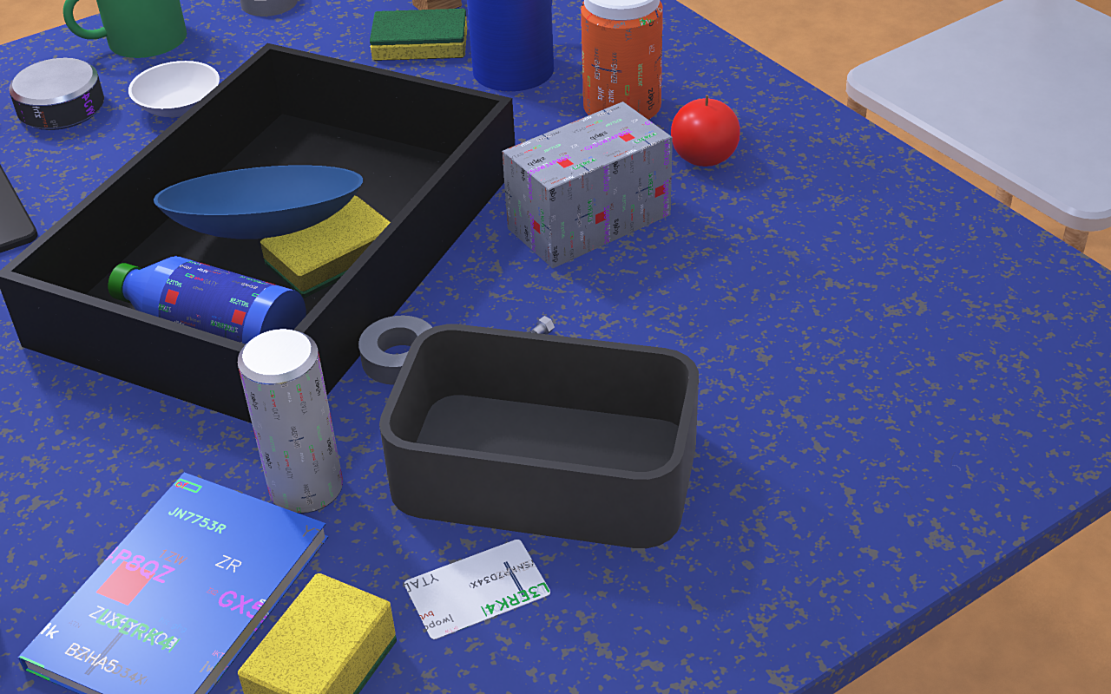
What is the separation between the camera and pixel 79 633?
94.1cm

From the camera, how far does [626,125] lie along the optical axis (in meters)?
1.240

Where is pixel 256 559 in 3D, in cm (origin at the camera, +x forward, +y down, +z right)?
(98.2, 14.4, -20.2)

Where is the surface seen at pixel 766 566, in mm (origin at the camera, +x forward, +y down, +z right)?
(981, 149, 143)

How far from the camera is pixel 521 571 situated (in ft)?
3.230

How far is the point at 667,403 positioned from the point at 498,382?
0.128 m

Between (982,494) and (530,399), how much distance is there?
33.4cm

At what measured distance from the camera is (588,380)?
3.525 ft

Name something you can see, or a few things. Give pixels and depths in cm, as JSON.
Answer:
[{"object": "bottle", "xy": [207, 298], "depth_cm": 111.6}]

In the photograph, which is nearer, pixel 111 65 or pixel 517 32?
pixel 517 32

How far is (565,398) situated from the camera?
109.2 cm

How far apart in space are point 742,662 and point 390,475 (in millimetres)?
275

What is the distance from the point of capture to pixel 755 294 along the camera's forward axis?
119.5cm

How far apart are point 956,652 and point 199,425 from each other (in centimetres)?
111.7

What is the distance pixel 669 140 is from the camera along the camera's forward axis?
1225 millimetres

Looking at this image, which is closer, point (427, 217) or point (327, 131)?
point (427, 217)

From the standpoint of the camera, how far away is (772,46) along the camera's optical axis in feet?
9.711

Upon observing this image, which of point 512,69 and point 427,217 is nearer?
point 427,217
